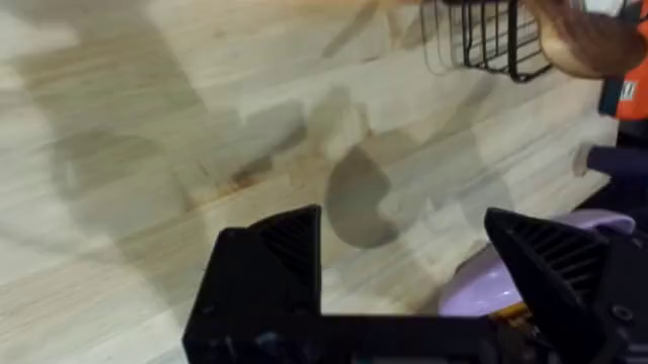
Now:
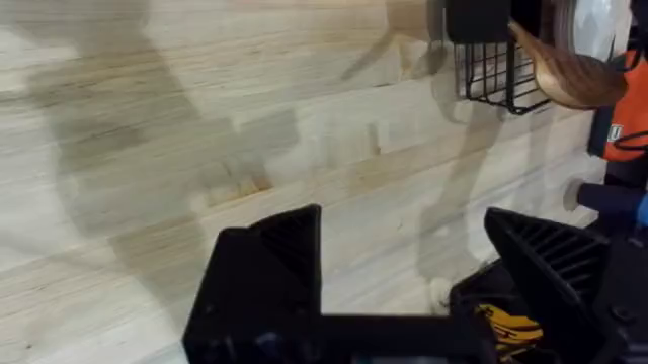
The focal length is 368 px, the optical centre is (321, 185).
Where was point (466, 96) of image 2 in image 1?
[464, 64]
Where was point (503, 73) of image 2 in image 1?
[504, 35]
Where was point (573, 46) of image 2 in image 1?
[584, 2]
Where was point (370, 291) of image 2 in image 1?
[370, 279]
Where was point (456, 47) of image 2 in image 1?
[451, 8]
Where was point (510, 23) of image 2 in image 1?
out of view
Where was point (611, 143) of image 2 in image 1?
[623, 101]
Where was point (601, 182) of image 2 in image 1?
[613, 144]
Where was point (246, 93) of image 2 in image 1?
[215, 82]
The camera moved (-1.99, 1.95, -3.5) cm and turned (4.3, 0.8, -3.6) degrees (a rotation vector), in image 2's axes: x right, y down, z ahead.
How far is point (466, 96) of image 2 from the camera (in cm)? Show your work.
Same point in image 1: (464, 64)
Lens distortion: small
Corrected for the turn = (464, 64) rotated by (-4.3, -0.8, 3.6) degrees = (462, 103)
Disparity in y = 103 - 96 = 7 px, too small to triangulate
Depth ≈ 57.0 cm
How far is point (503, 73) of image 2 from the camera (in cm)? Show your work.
Same point in image 1: (504, 35)
Lens distortion: small
Corrected for the turn = (504, 35) rotated by (-4.3, -0.8, 3.6) degrees = (501, 78)
Disparity in y = 78 - 73 = 5 px, too small to triangulate
Depth ≈ 60.6 cm
